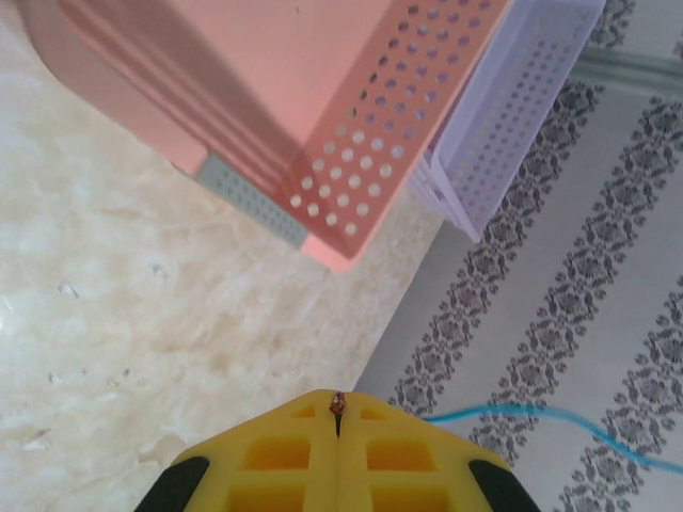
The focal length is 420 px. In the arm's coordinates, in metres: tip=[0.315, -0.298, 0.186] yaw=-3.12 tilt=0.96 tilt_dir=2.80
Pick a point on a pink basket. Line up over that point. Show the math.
Pink basket: at (302, 107)
Spot straight below the gripper: (4, 172)
Error right in the picture ≈ 0.171 m
Error up in the picture ≈ -0.030 m (as if seen from straight overhead; perspective puts the point's pixel above the landing spot)
Picture right, in the arm's axes = (cos(yaw), sin(yaw)) = (cos(-3.12), sin(-3.12)) = (-1.000, -0.022)
Picture up, in the arm's axes = (-sin(yaw), cos(yaw)) = (0.022, -1.000)
Move = error right × picture right + error up × picture up = 0.171 × (-1.000, -0.022) + (-0.030) × (0.022, -1.000) = (-0.172, 0.026) m
Target = tip + move = (0.315, -0.298) + (-0.172, 0.026) = (0.143, -0.272) m
Distance to move = √((-0.172)² + 0.026²) = 0.174 m
Lined up before moving (within 0.02 m)? 0.174 ≥ 0.02, so no
